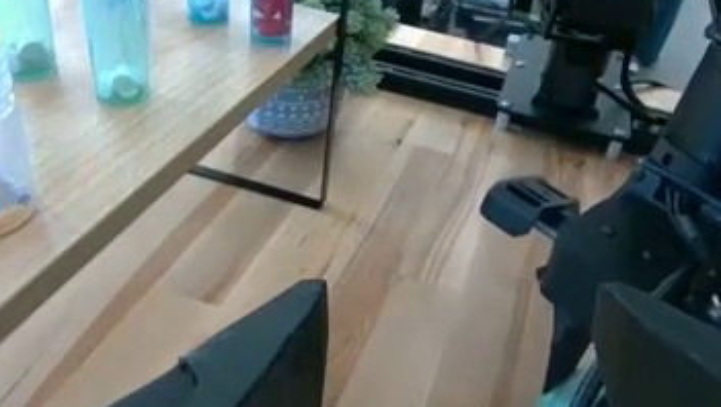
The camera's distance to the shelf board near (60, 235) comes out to 223 mm.
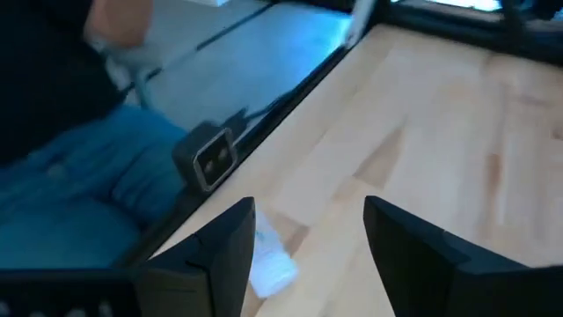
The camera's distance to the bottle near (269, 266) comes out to 194 mm.
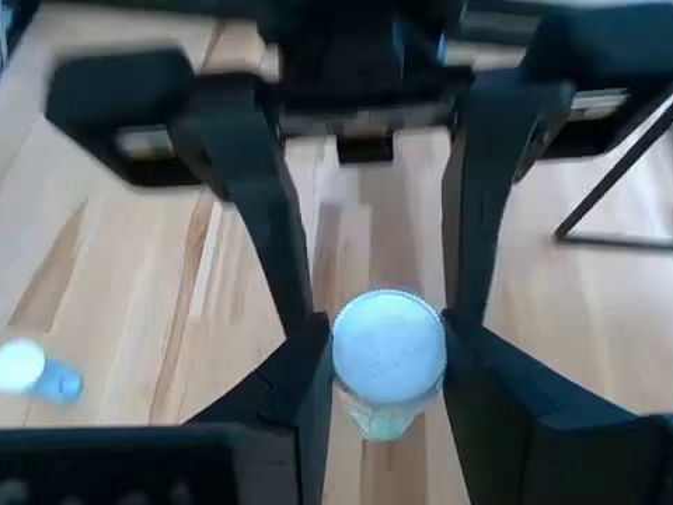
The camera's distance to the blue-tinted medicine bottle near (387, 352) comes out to 97 mm.
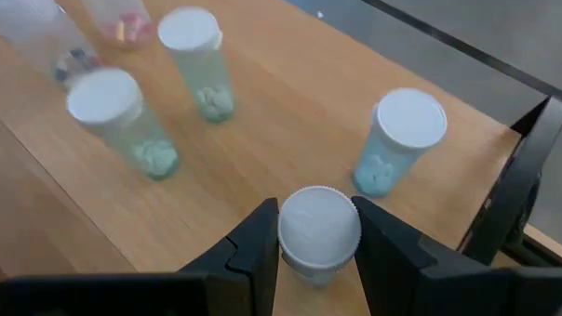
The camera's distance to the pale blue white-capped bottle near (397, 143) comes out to 105 mm.
